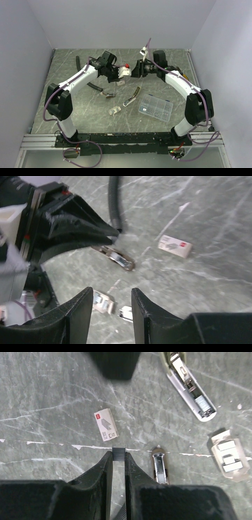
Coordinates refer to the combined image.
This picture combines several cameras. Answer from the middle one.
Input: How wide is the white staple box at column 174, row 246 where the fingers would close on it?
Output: Approximately 0.028 m.
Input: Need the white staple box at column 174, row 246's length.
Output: Approximately 0.059 m.
